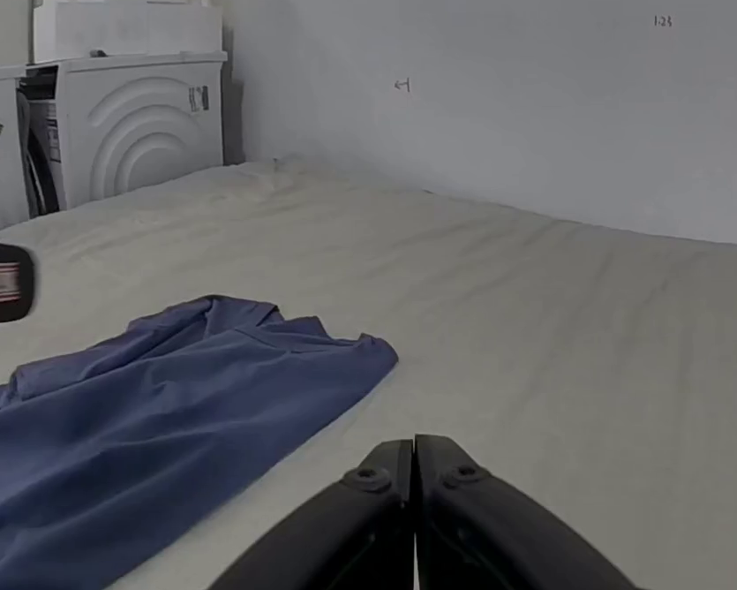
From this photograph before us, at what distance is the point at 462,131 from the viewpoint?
3.868ft

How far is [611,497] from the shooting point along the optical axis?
1.139ft

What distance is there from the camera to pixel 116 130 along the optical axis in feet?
3.870

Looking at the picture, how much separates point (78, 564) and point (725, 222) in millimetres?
1191

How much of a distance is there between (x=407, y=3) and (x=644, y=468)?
3.893 ft

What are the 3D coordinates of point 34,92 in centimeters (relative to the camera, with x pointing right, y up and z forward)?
(-86.2, 47.2, 102.8)

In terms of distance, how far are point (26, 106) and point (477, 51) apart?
3.663 feet

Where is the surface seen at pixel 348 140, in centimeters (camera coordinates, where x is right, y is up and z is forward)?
(-6.3, 43.7, 138.8)

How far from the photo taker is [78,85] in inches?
41.24

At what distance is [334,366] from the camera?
486mm

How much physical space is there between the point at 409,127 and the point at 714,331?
0.933m

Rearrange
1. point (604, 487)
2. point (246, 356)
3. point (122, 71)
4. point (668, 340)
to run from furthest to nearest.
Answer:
point (122, 71)
point (668, 340)
point (246, 356)
point (604, 487)

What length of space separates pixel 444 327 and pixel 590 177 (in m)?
0.677

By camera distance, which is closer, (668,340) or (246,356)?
(246,356)

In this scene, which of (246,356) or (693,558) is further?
(246,356)

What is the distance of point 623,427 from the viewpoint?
416 millimetres

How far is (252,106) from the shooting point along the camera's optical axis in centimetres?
156.0

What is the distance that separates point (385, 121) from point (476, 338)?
899 millimetres

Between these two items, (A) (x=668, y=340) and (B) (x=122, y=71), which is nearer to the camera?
(A) (x=668, y=340)

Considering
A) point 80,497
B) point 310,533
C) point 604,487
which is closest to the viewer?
point 310,533

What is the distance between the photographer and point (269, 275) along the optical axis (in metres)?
0.719

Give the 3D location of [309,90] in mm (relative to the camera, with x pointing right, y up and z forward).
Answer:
(-186, 601, 1405)

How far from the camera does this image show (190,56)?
1.303m
